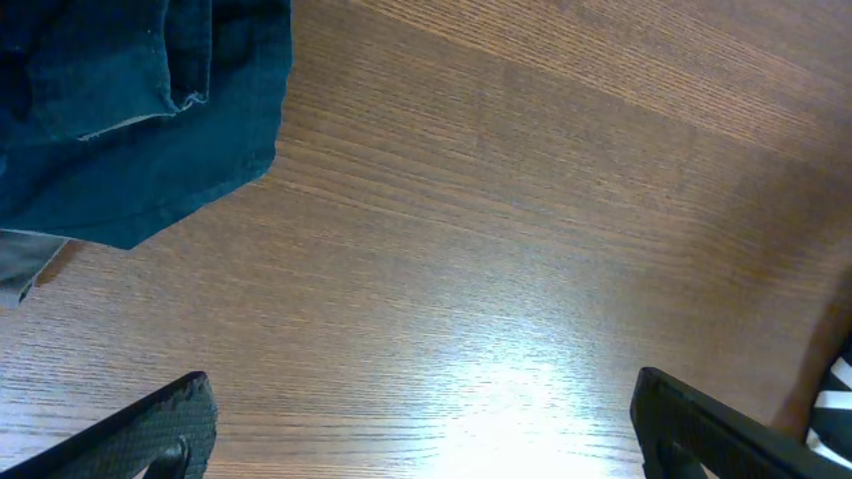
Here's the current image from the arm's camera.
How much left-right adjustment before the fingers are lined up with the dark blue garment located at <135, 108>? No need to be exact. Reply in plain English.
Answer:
Roughly 8 cm to the left.
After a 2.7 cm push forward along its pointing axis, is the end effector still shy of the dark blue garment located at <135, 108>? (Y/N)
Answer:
Y
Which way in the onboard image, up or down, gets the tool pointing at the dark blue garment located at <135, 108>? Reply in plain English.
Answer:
Go up to aim at the dark blue garment located at <135, 108>.
